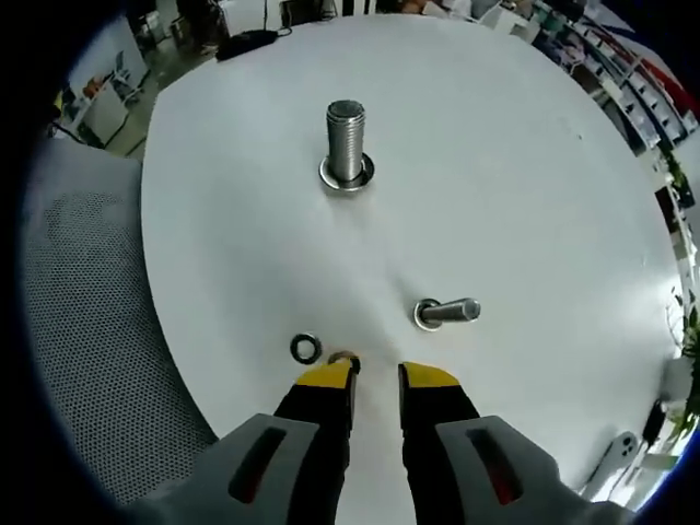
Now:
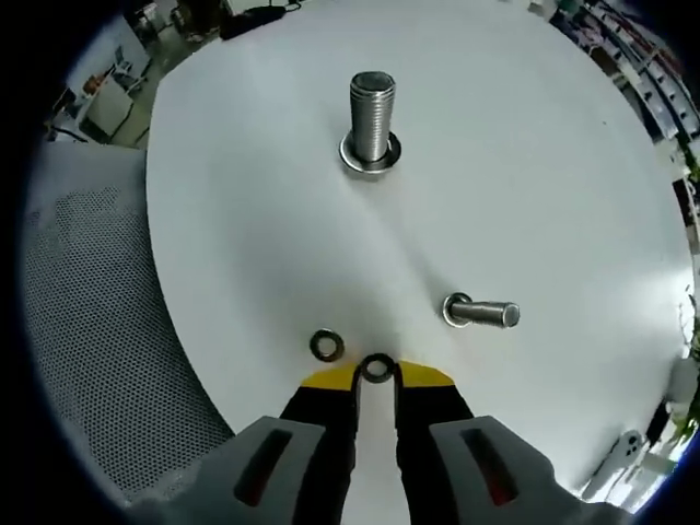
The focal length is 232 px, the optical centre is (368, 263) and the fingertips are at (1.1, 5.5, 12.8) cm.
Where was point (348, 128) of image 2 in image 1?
[326, 150]
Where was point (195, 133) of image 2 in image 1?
[186, 149]
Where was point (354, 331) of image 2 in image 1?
[330, 335]
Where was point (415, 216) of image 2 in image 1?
[387, 228]
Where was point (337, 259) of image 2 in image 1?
[315, 268]
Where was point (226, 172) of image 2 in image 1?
[215, 186]
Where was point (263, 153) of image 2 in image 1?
[249, 171]
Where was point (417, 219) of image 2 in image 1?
[389, 231]
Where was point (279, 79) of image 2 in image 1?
[266, 102]
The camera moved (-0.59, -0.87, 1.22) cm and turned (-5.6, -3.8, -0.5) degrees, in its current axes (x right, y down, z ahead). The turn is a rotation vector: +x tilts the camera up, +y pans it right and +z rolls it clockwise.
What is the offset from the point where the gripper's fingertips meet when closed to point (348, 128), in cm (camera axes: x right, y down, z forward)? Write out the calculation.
Match in image 1: (326, 150)
Lens distortion: too large to triangulate
Estimated depth ≈ 14.7 cm
Right of the camera ≈ -1.4 cm
Down from the camera ≈ -9.7 cm
From the fingertips = (right, down, depth) - fingertips = (-1.4, -9.7, 14.7) - (1.1, 5.5, 12.8) = (-2.5, -15.2, 1.9) cm
Between the fingers? no
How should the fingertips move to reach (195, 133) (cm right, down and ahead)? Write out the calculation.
Match in image 1: (186, 149)
Lens distortion: too large to triangulate
Estimated depth ≈ 14.9 cm
Right of the camera ≈ -16.6 cm
Down from the camera ≈ -12.4 cm
From the fingertips = (right, down, depth) - fingertips = (-16.6, -12.4, 14.9) - (1.1, 5.5, 12.8) = (-17.7, -17.9, 2.1) cm
Between the fingers? no
